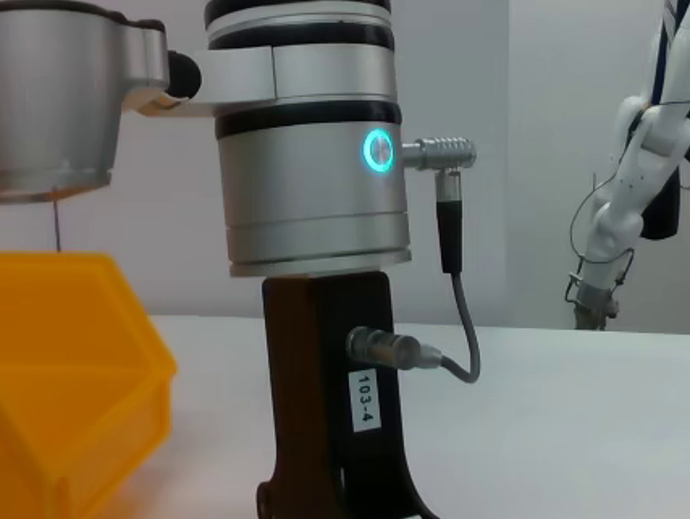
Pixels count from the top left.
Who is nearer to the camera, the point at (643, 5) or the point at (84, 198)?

The point at (84, 198) sits closer.

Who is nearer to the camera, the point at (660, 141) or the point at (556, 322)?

The point at (660, 141) sits closer.

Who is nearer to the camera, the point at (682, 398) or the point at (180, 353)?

The point at (682, 398) sits closer.

